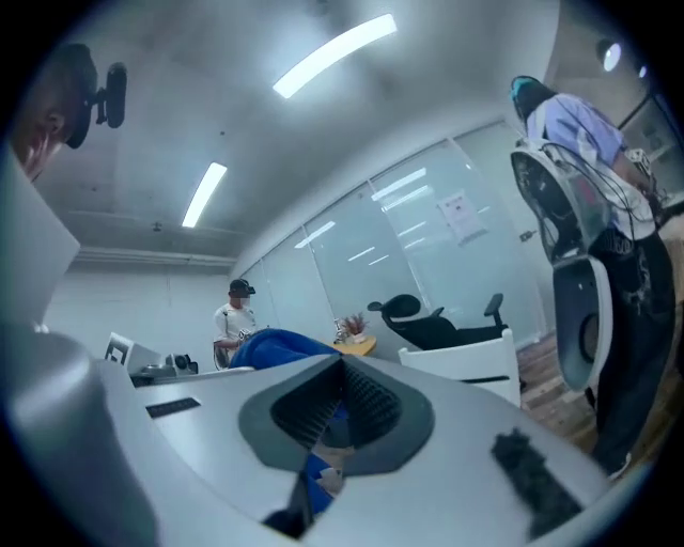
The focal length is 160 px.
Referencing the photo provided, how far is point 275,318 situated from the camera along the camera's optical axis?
2.506 meters

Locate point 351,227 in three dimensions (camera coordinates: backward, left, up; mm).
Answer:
(-1922, -81, 599)

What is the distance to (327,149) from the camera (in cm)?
205.6

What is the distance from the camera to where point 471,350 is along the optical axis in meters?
0.340

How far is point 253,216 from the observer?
285.9 centimetres

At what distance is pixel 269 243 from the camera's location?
2.607m

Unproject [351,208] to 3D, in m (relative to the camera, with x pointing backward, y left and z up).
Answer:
(-1.924, -0.083, 0.840)

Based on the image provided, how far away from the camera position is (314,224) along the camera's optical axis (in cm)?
218.3

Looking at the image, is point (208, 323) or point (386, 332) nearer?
point (386, 332)

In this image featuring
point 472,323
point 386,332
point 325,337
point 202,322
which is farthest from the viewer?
point 202,322

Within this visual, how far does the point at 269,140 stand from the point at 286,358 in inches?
110.14

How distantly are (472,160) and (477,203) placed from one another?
0.536m

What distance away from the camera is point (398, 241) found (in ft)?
5.447

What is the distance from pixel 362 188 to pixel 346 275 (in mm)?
1103

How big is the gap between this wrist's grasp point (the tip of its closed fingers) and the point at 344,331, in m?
1.435

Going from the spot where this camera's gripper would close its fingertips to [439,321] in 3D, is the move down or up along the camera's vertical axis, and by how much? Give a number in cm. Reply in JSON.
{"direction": "down", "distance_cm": 15.5}

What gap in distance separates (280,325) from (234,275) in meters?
1.809

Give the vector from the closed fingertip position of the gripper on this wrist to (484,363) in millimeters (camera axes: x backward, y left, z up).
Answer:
(-203, -375, -179)

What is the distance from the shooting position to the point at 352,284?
1892 millimetres

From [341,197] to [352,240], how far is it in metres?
0.628

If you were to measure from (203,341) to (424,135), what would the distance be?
15.383 feet

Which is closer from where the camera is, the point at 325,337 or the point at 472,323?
the point at 472,323

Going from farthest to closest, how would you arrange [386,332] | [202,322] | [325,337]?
[202,322], [325,337], [386,332]

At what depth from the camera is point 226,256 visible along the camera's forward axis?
298.1 centimetres

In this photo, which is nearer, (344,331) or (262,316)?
(344,331)

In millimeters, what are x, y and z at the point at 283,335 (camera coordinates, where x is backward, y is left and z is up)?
(-143, 58, -58)

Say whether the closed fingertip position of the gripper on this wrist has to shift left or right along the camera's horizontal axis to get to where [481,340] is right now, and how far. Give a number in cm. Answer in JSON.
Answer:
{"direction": "right", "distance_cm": 103.0}
